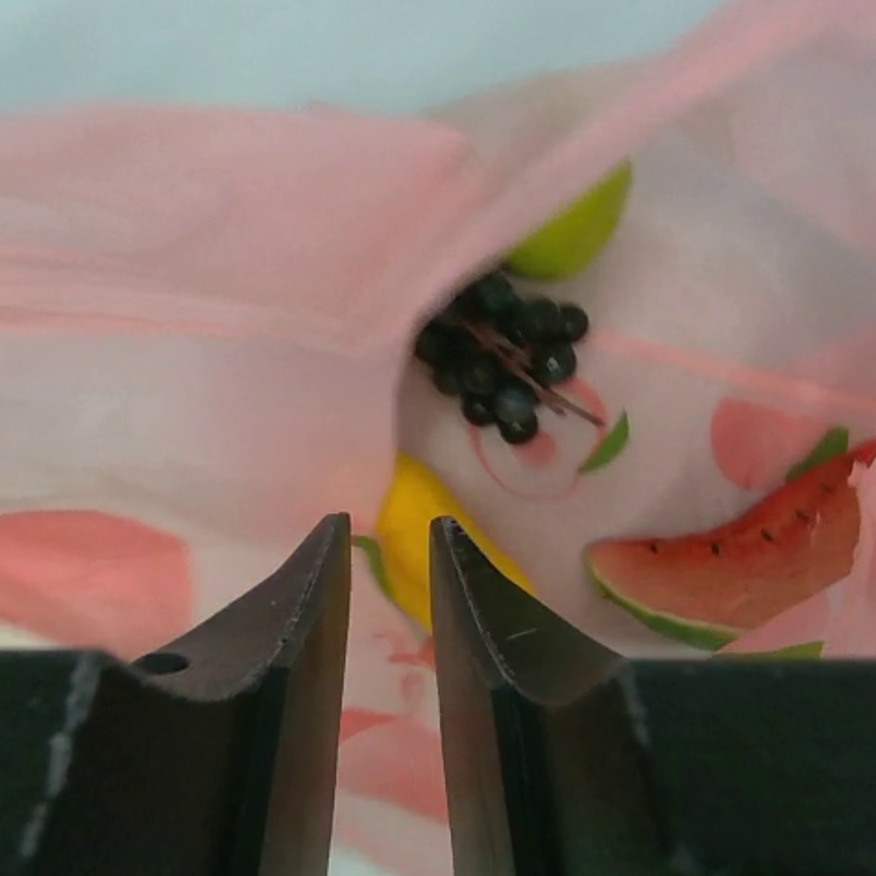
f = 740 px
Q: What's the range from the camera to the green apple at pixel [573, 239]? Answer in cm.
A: Its depth is about 32.6 centimetres.
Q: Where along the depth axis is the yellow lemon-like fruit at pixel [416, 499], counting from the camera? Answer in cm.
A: It's about 32.1 centimetres away.
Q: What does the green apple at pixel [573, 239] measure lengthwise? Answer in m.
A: Roughly 0.056 metres at its longest.
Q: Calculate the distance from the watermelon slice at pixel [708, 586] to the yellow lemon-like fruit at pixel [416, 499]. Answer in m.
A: 0.130 metres
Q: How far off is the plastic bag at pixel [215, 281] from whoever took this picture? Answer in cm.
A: The depth is 35.6 centimetres.
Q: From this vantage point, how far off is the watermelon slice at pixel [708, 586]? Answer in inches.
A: It's 12.2 inches away.
